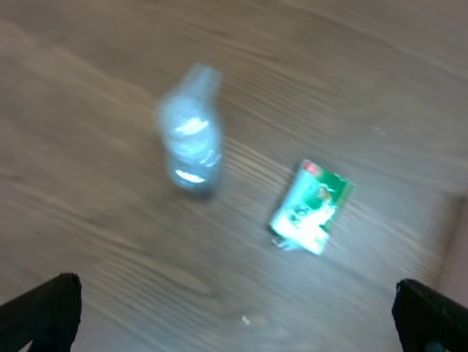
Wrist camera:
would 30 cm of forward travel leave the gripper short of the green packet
no

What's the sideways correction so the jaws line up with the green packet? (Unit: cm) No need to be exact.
right by 8 cm

